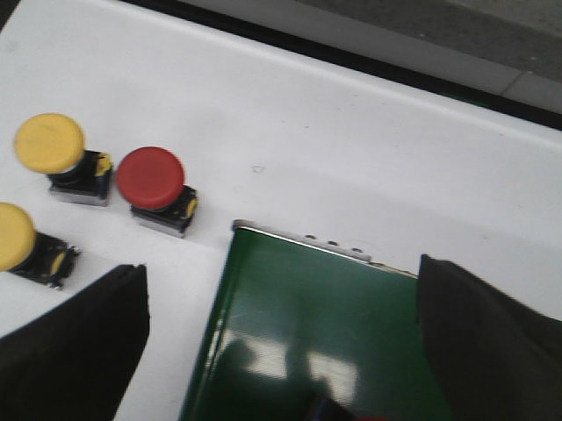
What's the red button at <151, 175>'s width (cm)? 3.7
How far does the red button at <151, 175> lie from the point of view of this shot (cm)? 24.3
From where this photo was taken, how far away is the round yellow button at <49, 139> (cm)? 24.5
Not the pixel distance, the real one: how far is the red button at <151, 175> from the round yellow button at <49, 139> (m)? 0.061
